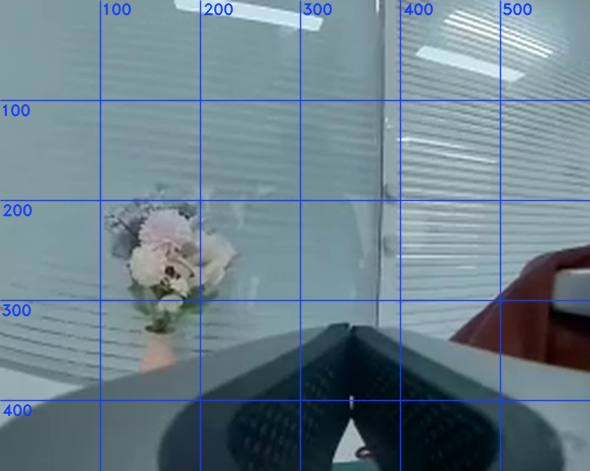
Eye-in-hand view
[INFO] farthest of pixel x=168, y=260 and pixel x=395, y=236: Pixel x=395, y=236
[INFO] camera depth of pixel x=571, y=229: 694 millimeters
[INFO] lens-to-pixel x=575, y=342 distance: 145 millimeters
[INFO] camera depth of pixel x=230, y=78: 571 millimeters
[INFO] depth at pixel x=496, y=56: 663 millimeters
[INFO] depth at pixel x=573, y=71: 712 millimeters
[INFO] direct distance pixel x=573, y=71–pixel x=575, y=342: 1051 millimeters
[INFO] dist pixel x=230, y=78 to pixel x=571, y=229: 900 millimeters
